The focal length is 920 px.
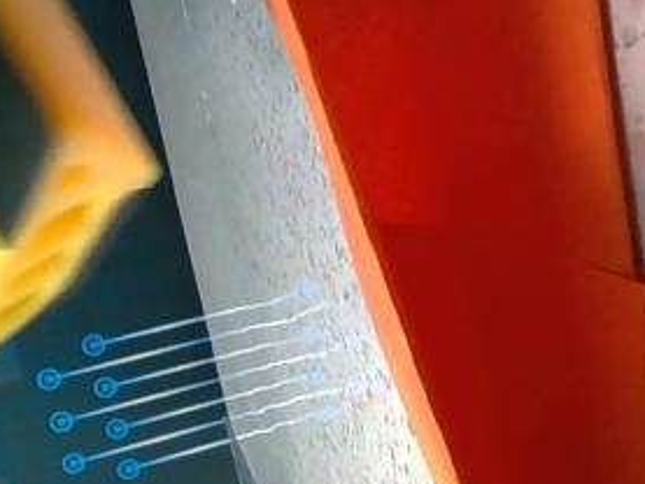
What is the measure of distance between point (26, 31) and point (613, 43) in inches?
2.01

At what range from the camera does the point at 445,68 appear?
0.252ft

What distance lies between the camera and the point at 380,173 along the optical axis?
0.269ft

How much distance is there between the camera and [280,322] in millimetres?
314

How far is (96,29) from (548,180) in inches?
28.14

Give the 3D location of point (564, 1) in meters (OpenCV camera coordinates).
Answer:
(0.019, -0.019, 0.070)

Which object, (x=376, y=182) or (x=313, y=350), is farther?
(x=313, y=350)

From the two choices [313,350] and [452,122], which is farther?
[313,350]

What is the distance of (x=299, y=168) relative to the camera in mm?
217

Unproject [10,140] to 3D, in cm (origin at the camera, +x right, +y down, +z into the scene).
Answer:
(-2.9, -0.9, 9.1)

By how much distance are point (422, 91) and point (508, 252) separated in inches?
0.62

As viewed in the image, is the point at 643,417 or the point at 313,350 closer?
the point at 643,417

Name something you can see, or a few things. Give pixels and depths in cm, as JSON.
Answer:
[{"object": "orange paper", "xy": [450, 50], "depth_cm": 7.6}]

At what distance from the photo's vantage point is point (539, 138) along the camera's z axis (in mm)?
74

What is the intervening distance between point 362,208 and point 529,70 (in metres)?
0.020

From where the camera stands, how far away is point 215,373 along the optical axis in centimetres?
78.8

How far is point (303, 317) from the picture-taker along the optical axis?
262 mm

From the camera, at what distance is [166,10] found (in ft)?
1.476
